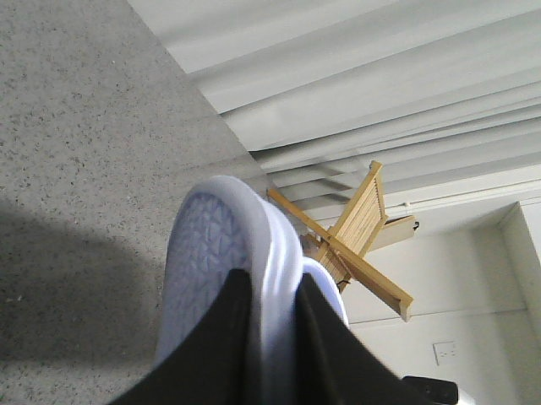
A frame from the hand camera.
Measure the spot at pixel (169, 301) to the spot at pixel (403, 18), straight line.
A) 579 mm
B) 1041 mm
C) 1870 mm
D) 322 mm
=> A
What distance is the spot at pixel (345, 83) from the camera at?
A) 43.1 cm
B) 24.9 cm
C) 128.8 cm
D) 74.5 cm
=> D
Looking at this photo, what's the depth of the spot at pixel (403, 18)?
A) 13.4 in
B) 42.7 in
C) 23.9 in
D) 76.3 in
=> C
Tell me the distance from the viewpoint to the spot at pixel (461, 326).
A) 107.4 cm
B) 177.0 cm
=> B
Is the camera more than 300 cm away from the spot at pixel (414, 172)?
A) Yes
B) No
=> B
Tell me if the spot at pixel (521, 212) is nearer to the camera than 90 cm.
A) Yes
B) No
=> B
